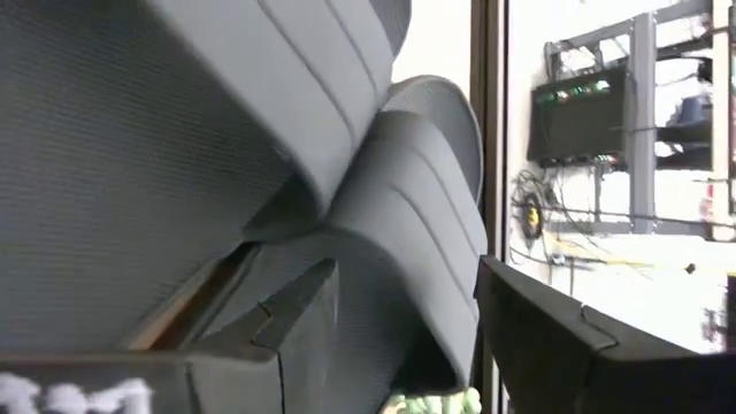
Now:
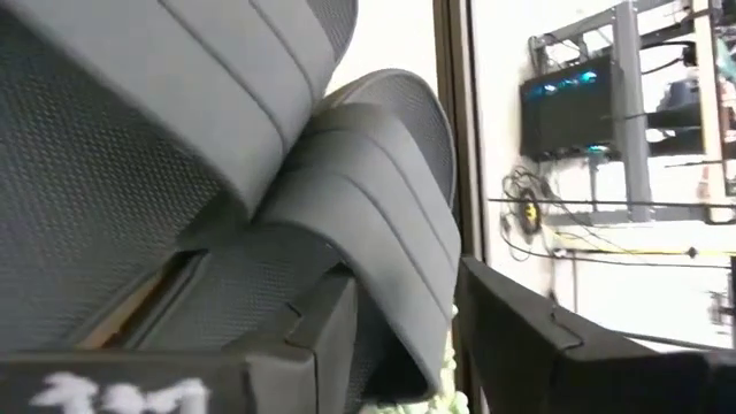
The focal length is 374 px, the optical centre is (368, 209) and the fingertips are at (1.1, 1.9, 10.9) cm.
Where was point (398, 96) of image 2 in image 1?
[435, 103]
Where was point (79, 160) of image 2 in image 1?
[173, 153]
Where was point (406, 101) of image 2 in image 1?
[442, 109]
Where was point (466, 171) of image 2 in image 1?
[492, 176]
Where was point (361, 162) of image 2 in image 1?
[406, 171]
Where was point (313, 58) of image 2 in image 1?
[378, 63]
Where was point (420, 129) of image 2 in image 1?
[454, 136]
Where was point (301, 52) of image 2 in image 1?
[369, 57]
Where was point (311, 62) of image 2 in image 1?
[376, 67]
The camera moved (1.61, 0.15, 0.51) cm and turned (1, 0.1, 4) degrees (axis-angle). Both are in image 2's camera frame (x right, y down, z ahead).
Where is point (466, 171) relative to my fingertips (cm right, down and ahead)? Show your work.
Match in image 1: (492, 176)
Lens distortion: small
Without the rotation = (492, 176) rotated by (-1, -0.1, -4) degrees = (489, 174)
Parallax in x = 489 - 466 = 23 px
Pixels from centre = 489 - 368 = 121 px
Depth = (focal length * move right - pixels from centre * move ahead) / parallax = (374 * 1.61 - 121 * 0.51) / 23 = (602.14 - 61.71) / 23 = 540.43 / 23 = 23.5 cm
Right of the camera = (x - centre x) * depth / focal length = (466 - 368) * 23.5 / 374 = 6.2 cm
Down from the camera = (y - centre y) * depth / focal length = (171 - 209) * 23.5 / 374 = -2.4 cm
From the fingertips = (right, down, depth) - fingertips = (6.2, -2.4, 23.5) - (1.1, 1.9, 10.9) = (5.1, -4.3, 12.6) cm
Between the fingers? no
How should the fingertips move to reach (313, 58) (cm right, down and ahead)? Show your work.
Match in image 1: (378, 63)
Lens distortion: small
Without the rotation = (378, 63) rotated by (-1, -0.1, -4) degrees = (367, 70)
Parallax in x = 367 - 313 = 54 px
Pixels from centre = 367 - 368 = -1 px
Depth = (focal length * move right - pixels from centre * move ahead) / parallax = (374 * 1.61 - (-1) * 0.51) / 54 = (602.14 - (-0.51)) / 54 = 602.65 / 54 = 11.2 cm
Right of the camera = (x - centre x) * depth / focal length = (313 - 368) * 11.2 / 374 = -1.6 cm
Down from the camera = (y - centre y) * depth / focal length = (58 - 209) * 11.2 / 374 = -4.5 cm
From the fingertips = (right, down, depth) - fingertips = (-1.6, -4.5, 11.2) - (1.1, 1.9, 10.9) = (-2.7, -6.4, 0.3) cm
Between the fingers? no
